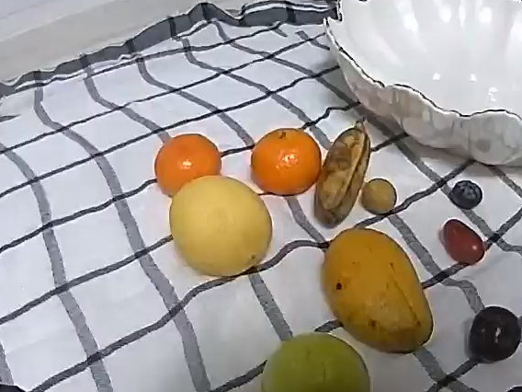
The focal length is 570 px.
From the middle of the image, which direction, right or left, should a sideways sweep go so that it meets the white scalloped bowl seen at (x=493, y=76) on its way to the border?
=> right
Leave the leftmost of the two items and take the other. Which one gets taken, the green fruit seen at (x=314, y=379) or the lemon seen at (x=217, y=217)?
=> the green fruit
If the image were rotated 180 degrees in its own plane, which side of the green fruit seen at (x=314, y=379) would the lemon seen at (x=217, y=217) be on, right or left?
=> right
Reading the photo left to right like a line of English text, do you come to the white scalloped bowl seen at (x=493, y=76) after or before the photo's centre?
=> after
